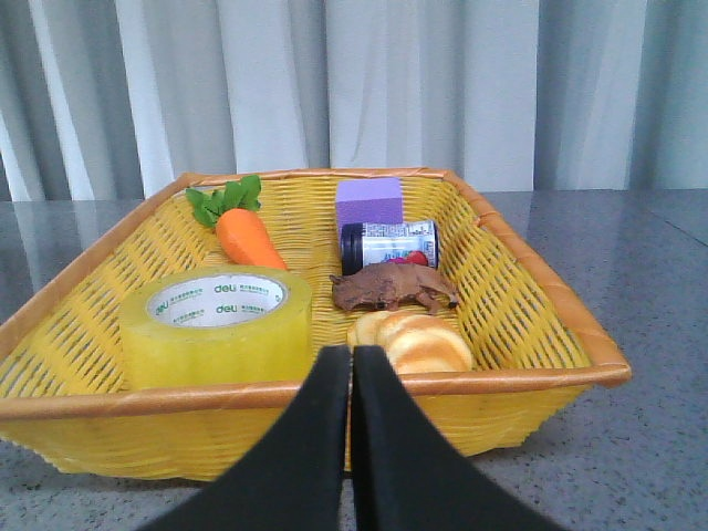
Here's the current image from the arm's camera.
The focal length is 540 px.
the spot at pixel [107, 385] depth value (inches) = 12.4
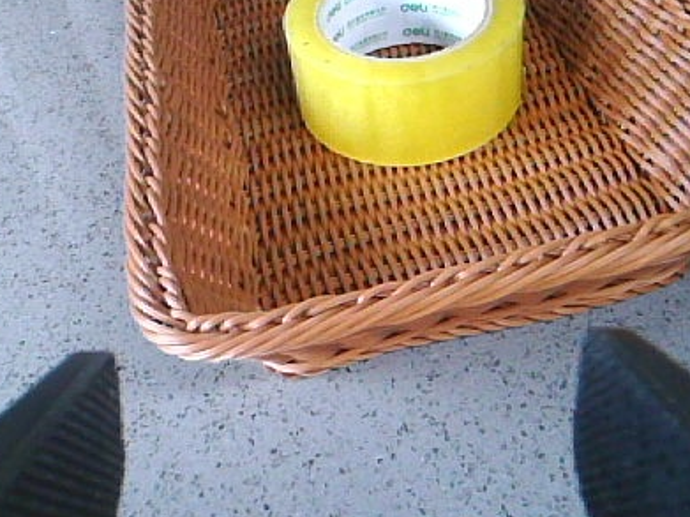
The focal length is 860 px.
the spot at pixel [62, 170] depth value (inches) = 17.2
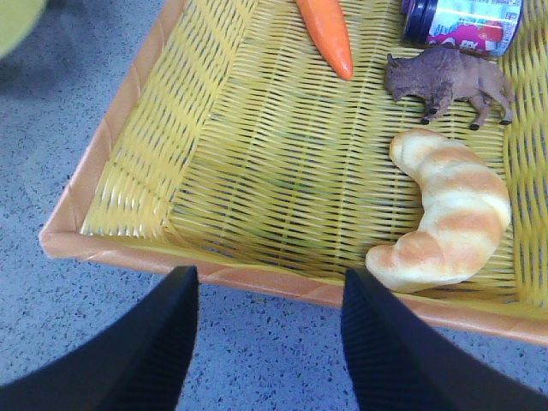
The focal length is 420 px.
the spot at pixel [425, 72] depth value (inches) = 12.2
